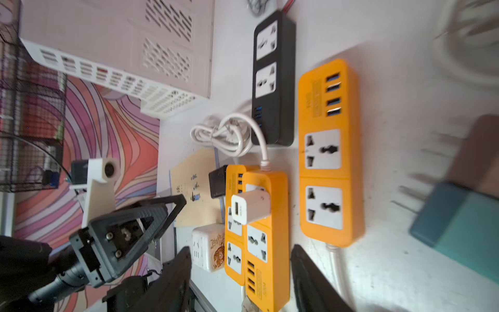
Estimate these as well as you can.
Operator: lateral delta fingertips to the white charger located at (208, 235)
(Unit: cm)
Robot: 5.3 centimetres to the left
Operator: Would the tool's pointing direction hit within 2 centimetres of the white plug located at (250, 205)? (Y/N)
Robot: N
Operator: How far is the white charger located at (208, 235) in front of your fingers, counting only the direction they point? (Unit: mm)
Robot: ~127 millimetres
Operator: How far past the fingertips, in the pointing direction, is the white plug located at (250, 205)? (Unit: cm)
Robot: ~7.9 centimetres
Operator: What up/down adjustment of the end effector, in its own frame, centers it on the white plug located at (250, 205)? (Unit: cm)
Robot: 3.7 centimetres down
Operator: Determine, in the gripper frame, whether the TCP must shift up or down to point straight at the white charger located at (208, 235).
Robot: down
